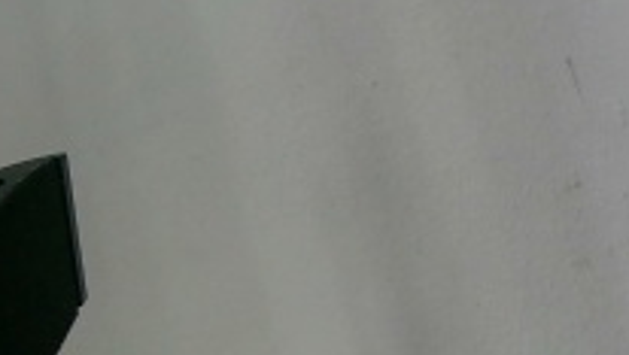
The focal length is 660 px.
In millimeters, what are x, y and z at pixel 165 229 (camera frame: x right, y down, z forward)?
(-54, 18, 241)

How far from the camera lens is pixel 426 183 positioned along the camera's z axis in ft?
0.78

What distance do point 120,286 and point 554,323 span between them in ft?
0.51

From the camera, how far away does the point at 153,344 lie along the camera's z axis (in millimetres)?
240

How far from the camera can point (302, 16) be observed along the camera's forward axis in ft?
0.79

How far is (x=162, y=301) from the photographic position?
241 mm

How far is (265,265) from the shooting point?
239 mm

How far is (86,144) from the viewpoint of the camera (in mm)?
243

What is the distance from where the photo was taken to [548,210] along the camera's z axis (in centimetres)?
23.5

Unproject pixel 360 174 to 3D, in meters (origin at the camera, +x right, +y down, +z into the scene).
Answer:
(0.016, -0.001, 0.238)

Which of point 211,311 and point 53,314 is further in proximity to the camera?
point 211,311

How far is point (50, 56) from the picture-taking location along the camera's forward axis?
0.24 meters

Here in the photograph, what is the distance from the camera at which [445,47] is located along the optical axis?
0.24 m

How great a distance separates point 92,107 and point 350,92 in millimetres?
95

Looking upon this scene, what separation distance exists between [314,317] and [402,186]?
5.6 cm

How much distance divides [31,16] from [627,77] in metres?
0.22

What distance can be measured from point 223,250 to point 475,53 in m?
0.12

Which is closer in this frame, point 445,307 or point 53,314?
point 53,314

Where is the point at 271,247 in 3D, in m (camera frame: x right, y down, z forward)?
(-0.015, 0.025, 0.239)

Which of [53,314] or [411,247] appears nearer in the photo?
[53,314]

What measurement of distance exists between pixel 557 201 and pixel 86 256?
17.0 cm
